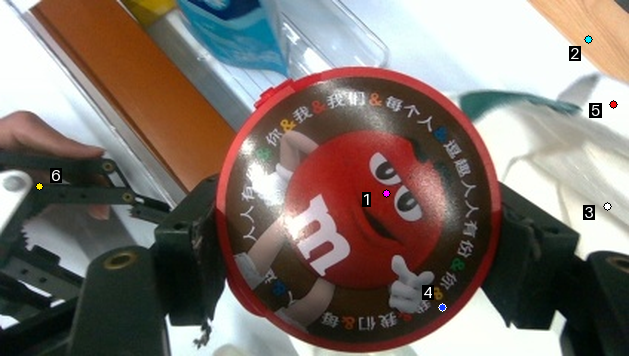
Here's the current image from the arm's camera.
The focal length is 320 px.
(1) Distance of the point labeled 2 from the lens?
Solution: I'd say 0.298 m.
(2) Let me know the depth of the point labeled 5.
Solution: I'd say 0.268 m.
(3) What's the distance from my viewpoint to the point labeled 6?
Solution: The camera is 0.182 m from the point labeled 6.
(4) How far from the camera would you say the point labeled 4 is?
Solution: The depth is 0.077 m.
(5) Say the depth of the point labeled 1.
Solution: Its depth is about 0.076 m.
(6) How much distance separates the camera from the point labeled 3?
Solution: Roughly 0.160 m.
